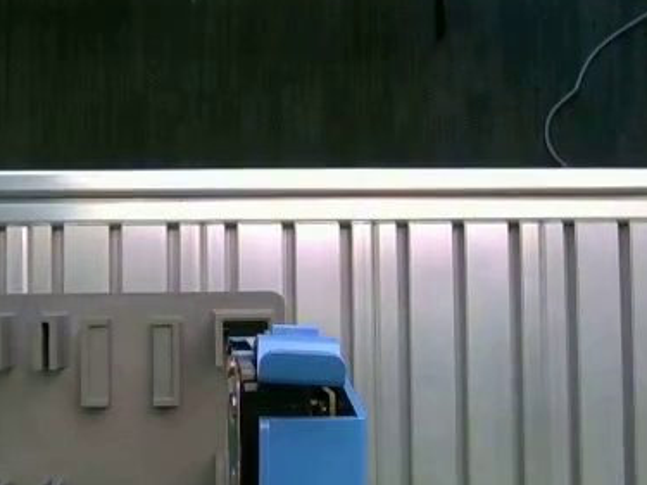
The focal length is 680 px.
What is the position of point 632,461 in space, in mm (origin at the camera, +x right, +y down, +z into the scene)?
(216, 155, 494)

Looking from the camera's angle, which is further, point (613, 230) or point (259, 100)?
point (259, 100)

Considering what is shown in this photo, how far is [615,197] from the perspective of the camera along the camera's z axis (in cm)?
51.2

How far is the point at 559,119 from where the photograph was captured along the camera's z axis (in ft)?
4.63

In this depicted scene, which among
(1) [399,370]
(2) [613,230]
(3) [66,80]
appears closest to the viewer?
(1) [399,370]

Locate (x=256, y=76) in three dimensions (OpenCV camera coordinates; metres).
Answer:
(-0.132, -0.317, 1.331)

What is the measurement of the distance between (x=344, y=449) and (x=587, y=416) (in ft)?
1.39

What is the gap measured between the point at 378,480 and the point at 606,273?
216 millimetres

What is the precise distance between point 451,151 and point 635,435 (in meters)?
0.93

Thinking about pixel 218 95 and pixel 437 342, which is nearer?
pixel 437 342

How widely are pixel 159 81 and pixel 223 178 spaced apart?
0.91 meters

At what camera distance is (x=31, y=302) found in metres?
0.43

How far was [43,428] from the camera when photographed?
429 millimetres

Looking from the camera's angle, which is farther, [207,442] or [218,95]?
[218,95]

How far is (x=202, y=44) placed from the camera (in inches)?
52.12

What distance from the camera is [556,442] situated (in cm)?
48.8

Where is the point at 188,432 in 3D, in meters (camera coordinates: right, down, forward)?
(-0.090, 0.127, 0.442)

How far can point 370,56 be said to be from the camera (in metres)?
1.37

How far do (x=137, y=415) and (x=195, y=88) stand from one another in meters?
0.97

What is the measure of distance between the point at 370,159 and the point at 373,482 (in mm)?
939

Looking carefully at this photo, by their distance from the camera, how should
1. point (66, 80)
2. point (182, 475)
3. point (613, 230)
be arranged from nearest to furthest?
1. point (182, 475)
2. point (613, 230)
3. point (66, 80)

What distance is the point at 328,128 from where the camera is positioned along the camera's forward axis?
1341mm

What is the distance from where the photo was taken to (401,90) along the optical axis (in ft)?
4.49
